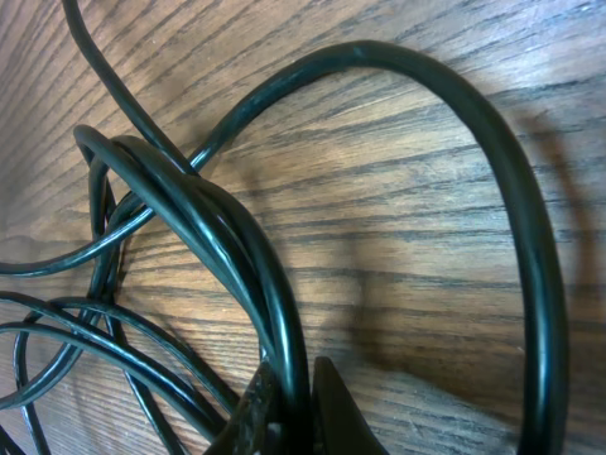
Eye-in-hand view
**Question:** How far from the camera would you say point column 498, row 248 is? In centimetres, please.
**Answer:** 7.9 cm

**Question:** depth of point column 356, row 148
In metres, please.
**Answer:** 0.094 m

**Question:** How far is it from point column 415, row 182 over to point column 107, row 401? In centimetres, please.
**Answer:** 18.9 cm

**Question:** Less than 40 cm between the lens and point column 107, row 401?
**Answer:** yes

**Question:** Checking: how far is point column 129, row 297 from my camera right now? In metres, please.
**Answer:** 0.169 m

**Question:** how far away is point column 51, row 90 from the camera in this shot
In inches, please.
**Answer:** 7.0 in

